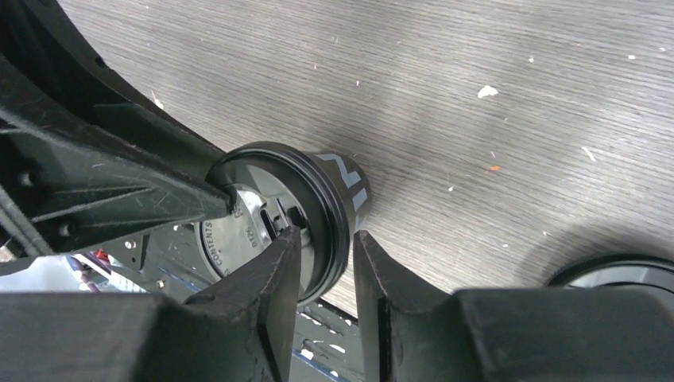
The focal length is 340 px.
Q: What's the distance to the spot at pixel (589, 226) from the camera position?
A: 198 millimeters
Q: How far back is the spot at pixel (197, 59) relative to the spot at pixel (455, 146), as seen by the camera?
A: 69 millimeters
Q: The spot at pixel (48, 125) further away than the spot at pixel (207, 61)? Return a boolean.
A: False
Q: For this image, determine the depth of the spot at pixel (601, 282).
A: 185 millimeters
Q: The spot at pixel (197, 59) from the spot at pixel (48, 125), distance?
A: 186 millimeters
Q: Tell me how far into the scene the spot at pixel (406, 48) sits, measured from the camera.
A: 218 millimeters
